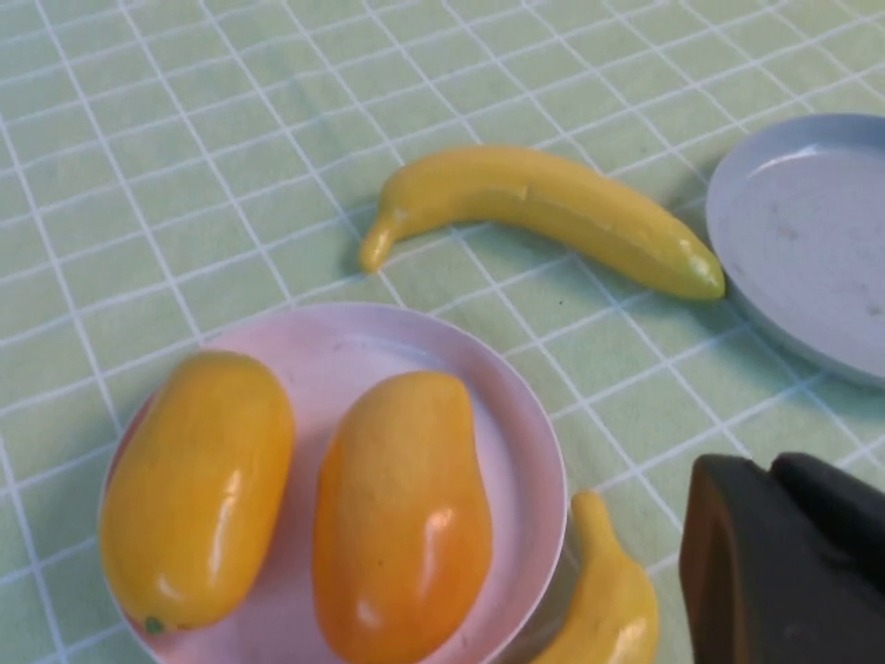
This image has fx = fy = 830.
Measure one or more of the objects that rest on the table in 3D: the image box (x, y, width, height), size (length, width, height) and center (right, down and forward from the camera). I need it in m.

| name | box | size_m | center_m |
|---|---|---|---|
| yellow banana | [360, 145, 365, 155] | [0.174, 0.060, 0.044] | [0.050, -0.053, 0.422] |

